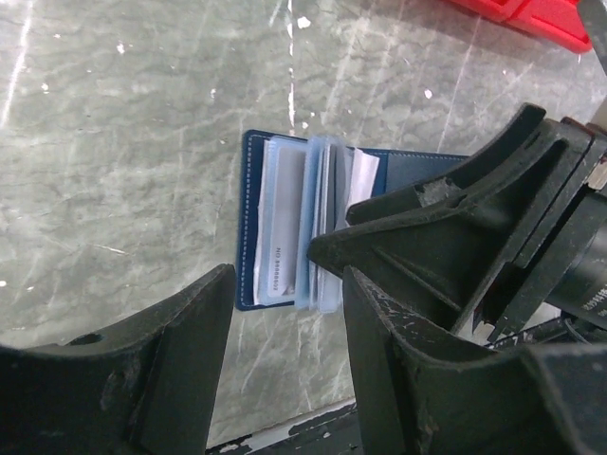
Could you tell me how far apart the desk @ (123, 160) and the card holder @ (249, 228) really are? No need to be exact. roughly 8 centimetres
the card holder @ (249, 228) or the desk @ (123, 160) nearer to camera the desk
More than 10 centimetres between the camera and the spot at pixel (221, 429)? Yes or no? yes
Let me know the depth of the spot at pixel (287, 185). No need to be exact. roughly 23 centimetres
